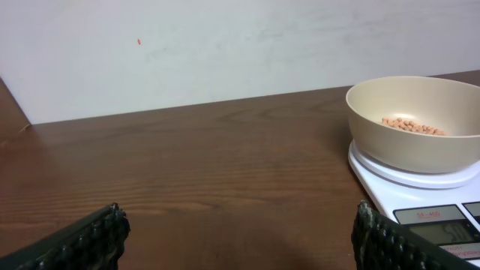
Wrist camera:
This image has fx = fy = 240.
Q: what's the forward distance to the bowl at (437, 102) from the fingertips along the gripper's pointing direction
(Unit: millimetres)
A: 250 mm.
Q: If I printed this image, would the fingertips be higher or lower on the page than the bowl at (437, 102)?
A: Lower.
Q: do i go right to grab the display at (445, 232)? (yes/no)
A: Yes.
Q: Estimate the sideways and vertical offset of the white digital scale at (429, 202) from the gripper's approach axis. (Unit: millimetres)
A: Right: 201 mm / down: 105 mm.
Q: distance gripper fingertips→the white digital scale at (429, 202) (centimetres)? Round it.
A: 26 cm.
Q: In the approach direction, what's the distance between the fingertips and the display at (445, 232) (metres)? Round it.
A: 0.10 m.
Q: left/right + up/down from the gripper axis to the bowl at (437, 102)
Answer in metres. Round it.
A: Right: 0.27 m / down: 0.03 m.
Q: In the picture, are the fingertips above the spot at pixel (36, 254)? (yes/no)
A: Yes.
